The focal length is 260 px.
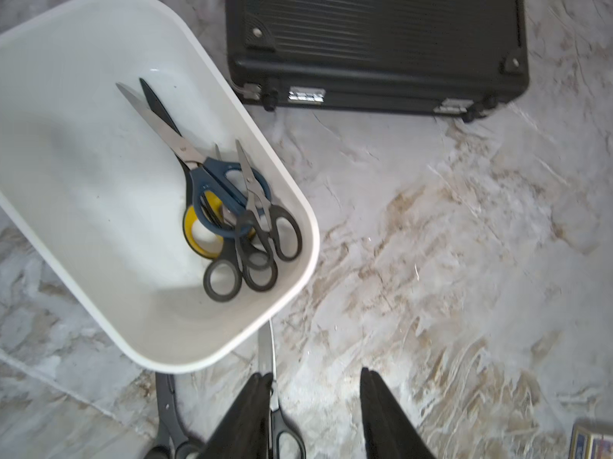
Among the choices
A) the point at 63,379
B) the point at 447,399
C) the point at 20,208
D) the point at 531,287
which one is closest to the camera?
the point at 20,208

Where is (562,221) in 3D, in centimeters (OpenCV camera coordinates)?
(33.7, -1.0, 32.5)

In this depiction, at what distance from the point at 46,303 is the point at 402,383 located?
0.346 metres

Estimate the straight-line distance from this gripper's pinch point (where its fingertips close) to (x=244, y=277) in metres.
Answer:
0.149

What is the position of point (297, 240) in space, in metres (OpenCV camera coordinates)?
(-0.008, 0.009, 0.222)

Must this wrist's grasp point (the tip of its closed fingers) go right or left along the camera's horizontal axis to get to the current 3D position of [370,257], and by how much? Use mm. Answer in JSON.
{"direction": "right", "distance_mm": 66}

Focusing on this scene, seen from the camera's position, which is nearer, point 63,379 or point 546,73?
point 63,379

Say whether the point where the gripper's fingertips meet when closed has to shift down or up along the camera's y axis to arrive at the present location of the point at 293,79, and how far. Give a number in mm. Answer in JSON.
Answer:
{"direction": "up", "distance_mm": 165}

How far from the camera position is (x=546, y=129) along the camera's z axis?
326mm

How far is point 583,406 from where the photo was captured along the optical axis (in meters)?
0.320

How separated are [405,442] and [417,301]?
25.0 centimetres

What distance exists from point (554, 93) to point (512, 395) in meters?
0.368

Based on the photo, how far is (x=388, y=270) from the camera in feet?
0.918

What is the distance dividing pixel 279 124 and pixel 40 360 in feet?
0.938

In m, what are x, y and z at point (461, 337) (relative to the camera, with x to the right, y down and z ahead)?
(0.182, 0.120, 0.292)

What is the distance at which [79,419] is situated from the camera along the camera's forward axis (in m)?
0.226

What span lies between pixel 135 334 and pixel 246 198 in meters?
0.128

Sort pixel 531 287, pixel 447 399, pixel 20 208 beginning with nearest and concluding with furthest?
pixel 20 208, pixel 447 399, pixel 531 287

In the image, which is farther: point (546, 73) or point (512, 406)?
point (546, 73)

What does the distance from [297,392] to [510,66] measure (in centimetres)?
36.4

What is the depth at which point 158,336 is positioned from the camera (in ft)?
0.697

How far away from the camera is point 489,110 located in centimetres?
26.5

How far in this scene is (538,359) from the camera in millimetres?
310

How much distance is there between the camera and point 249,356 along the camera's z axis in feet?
0.824

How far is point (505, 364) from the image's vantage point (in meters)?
0.302

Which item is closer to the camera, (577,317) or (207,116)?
(207,116)

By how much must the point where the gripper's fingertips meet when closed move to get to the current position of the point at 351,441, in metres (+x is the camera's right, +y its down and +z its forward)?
(0.043, 0.158, 0.171)
